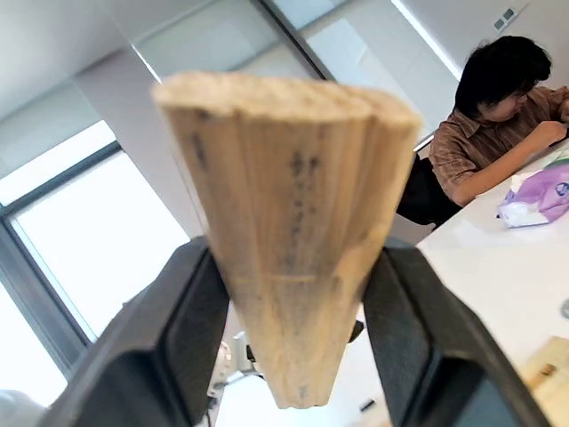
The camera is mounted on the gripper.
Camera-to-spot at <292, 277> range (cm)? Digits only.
7.4
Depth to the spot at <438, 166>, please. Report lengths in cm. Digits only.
103.6
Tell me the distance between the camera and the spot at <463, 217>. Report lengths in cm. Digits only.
84.5
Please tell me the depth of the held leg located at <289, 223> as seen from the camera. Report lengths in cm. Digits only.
6.3
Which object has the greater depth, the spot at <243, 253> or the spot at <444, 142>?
spot at <444, 142>
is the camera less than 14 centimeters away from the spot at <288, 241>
yep
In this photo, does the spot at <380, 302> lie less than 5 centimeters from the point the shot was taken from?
nope
